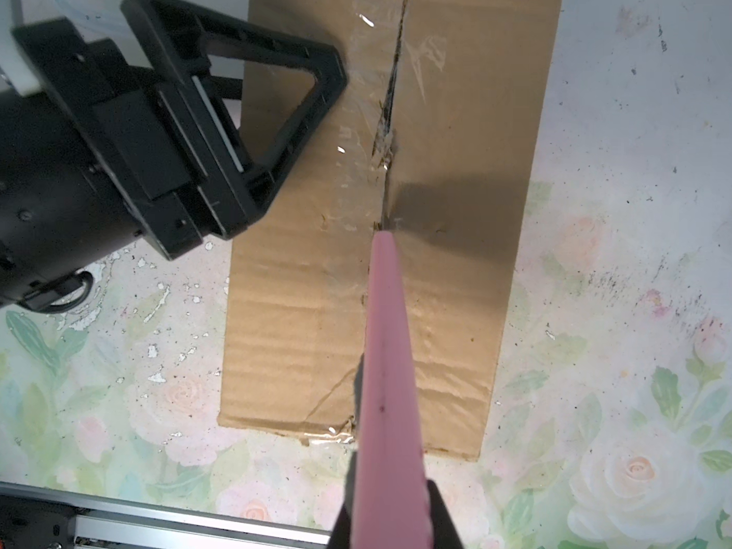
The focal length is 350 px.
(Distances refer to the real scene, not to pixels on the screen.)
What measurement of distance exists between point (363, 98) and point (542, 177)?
0.23m

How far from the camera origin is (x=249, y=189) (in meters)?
0.13

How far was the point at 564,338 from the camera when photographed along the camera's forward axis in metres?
0.32

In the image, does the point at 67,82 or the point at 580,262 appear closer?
the point at 67,82

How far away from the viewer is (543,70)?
0.15 meters

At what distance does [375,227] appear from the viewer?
0.16 meters

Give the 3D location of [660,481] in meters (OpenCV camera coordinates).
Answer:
(0.298, 0.195, 0.323)

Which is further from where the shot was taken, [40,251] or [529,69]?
[529,69]

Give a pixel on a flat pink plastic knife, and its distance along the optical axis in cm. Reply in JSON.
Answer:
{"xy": [385, 350], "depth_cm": 8.5}

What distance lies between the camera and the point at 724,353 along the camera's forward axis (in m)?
0.32

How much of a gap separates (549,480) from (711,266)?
247 mm

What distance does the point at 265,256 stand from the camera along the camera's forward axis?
0.17 m

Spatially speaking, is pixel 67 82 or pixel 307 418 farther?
pixel 307 418

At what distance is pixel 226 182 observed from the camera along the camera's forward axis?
4.91 inches

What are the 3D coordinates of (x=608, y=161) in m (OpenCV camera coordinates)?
(0.222, -0.096, 0.314)

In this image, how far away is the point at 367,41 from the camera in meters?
0.15

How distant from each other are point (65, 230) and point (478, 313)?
0.16 metres

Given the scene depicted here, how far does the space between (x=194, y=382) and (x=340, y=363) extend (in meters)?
0.24
